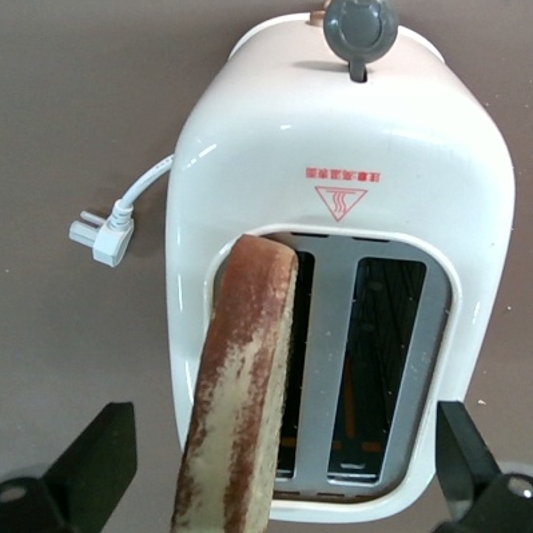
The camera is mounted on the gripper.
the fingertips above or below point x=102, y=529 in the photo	above
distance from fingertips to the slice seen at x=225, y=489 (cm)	4.4
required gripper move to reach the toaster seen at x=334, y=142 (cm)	1.5 right, 8.6 up and 0.6 forward
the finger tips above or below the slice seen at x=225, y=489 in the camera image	above
